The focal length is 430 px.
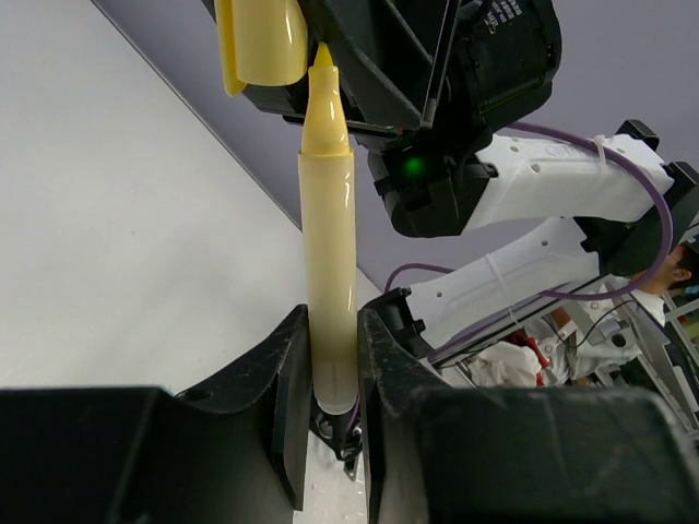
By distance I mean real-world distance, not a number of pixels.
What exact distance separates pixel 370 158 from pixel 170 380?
0.814ft

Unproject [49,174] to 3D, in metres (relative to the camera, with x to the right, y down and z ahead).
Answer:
(-0.270, -0.084, 0.377)

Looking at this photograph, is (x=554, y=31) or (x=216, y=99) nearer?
(x=554, y=31)

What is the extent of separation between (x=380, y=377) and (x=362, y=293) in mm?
674

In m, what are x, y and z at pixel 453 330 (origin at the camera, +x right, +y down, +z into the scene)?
(0.111, 0.068, 0.468)

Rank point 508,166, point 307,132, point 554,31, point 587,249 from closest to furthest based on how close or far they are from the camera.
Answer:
point 307,132
point 554,31
point 508,166
point 587,249

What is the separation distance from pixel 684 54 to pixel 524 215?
46.8 centimetres

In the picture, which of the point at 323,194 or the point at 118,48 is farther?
the point at 118,48

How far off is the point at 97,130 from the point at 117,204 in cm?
10.1

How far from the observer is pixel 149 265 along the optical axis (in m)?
0.412

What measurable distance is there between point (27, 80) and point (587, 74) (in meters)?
0.689

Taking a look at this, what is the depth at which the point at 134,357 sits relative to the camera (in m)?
0.347

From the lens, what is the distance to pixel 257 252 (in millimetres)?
579

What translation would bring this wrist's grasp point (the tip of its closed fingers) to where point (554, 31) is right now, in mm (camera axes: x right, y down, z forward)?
(111, -140, 72)

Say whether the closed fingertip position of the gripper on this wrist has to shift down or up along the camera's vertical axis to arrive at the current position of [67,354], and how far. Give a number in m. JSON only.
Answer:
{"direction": "down", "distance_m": 0.046}

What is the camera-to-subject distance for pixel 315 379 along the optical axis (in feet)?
0.328

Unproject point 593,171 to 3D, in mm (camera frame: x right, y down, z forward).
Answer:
(188, -75, 330)

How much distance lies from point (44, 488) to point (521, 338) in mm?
1325

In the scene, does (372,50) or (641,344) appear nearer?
(372,50)

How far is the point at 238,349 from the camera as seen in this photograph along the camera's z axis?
1.468 feet

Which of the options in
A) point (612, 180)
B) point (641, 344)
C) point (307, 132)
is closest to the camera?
point (307, 132)

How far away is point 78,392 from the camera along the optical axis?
0.115ft

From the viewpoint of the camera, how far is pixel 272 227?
0.649 m

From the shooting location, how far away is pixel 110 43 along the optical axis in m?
0.569

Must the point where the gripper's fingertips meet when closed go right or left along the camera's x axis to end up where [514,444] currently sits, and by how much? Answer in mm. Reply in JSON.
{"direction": "right", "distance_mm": 18}

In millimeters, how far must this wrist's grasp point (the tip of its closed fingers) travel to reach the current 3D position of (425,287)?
340

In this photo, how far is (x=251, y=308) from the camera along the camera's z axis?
502 mm
